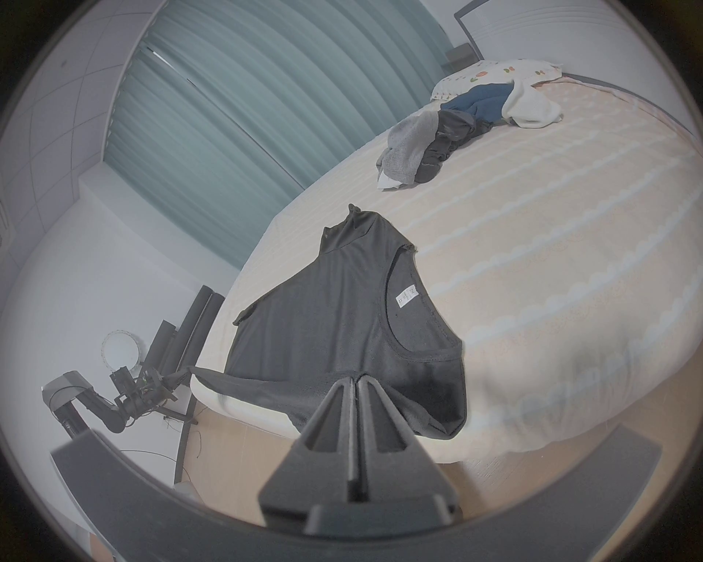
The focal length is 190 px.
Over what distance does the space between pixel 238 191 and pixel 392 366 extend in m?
2.163

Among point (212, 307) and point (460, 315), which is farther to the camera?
point (212, 307)

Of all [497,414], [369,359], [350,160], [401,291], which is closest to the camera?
[497,414]

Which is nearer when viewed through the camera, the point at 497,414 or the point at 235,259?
the point at 497,414

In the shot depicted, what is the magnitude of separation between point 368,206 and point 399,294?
309 millimetres

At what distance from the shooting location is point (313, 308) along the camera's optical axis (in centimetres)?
36.9

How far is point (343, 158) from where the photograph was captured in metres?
1.447

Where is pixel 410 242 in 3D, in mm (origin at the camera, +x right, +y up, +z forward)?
(98, 63, 299)

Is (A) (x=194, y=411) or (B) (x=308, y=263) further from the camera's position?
(A) (x=194, y=411)

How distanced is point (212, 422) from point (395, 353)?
6.574 feet

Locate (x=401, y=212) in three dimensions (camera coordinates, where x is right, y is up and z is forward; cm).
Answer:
(10.4, 13.9, 36.9)

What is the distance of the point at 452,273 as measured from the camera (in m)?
0.224

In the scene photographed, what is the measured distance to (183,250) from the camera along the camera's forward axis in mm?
1905

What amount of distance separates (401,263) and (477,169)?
0.254 m

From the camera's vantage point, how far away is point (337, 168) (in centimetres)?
109.1

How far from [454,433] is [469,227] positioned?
25.5cm

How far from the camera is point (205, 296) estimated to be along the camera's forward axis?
201.5 centimetres

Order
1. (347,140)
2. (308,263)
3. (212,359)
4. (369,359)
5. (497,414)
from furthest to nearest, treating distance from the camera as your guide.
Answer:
(347,140) → (212,359) → (308,263) → (369,359) → (497,414)

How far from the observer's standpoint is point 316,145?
1.359m

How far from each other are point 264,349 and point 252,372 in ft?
0.208

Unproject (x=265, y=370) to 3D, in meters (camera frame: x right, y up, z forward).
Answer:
(-0.178, -0.186, 0.351)

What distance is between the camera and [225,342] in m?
0.623

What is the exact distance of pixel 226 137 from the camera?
4.055 ft
